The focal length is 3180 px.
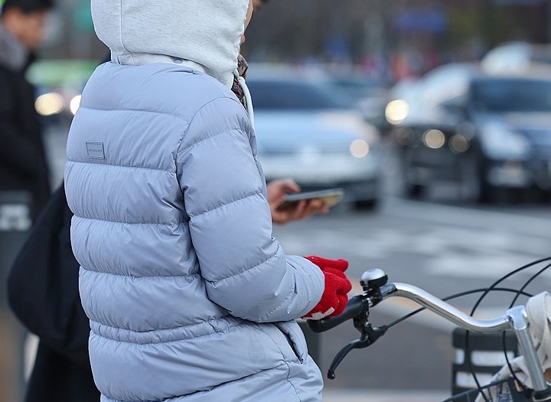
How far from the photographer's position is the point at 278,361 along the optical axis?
568cm

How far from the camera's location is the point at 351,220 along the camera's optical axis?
36.5 m

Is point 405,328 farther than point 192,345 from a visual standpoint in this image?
Yes

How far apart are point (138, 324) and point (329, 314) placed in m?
0.47

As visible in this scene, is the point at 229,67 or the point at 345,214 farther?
the point at 345,214

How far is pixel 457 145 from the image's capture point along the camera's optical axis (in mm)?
39053

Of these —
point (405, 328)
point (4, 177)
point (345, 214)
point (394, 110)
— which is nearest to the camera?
point (4, 177)

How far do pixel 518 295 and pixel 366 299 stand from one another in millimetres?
597

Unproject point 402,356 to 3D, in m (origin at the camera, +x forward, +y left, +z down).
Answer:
(18.07, -0.72, 0.88)

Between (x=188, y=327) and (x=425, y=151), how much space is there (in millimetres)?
35760

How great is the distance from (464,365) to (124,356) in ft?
6.41

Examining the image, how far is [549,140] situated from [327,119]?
2665 millimetres

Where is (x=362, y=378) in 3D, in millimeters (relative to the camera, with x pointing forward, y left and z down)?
(16775, -458, 935)

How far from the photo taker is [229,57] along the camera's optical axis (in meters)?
5.84

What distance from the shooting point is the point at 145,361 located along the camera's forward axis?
5.64 meters

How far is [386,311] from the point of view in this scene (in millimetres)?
22207

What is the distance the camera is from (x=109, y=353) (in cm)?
580

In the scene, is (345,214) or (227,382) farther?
(345,214)

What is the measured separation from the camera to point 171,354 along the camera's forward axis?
5.59 m

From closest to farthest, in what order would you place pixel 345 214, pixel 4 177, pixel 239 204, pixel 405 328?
pixel 239 204, pixel 4 177, pixel 405 328, pixel 345 214

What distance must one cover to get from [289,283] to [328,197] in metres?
2.70

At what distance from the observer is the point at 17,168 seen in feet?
47.9

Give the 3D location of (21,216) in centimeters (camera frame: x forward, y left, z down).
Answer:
(1271, 101, 6)
